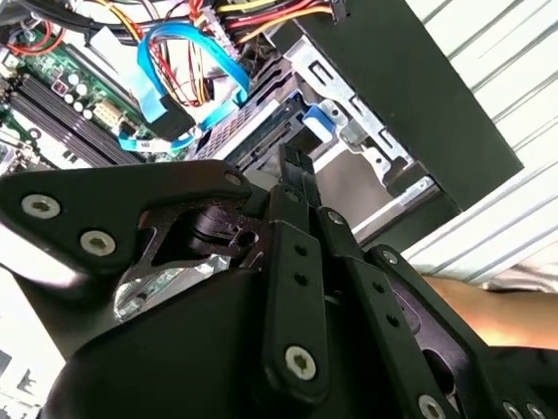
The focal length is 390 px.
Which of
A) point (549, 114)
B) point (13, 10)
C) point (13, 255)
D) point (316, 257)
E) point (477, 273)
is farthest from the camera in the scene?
point (477, 273)

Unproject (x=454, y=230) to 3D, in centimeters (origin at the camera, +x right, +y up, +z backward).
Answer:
(18.9, -2.2, -43.1)

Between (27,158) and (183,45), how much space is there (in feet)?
0.586

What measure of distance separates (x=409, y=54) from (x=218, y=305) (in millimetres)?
135

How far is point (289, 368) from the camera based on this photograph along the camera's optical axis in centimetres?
6.3

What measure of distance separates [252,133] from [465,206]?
4.52 inches

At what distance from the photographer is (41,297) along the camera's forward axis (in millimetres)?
67

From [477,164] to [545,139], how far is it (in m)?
0.246

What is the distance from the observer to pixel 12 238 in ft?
0.208

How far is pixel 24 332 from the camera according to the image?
2.68 inches

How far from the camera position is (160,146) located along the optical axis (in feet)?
0.951

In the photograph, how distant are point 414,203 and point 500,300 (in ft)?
1.106

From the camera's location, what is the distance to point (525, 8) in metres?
0.311

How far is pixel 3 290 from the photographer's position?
0.220 feet

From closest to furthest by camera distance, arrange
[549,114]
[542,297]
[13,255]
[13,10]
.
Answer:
1. [13,255]
2. [13,10]
3. [549,114]
4. [542,297]

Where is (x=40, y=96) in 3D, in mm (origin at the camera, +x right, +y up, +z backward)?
(-195, 92, -309)

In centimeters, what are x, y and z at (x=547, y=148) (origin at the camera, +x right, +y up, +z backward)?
(25.6, 5.8, -38.0)

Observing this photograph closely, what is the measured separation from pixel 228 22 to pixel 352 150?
8.7cm

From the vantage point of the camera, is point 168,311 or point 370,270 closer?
point 168,311

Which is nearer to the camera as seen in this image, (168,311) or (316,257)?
(168,311)

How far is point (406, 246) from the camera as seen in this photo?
0.215 m

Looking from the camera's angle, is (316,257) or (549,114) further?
(549,114)

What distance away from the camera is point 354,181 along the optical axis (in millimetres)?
283
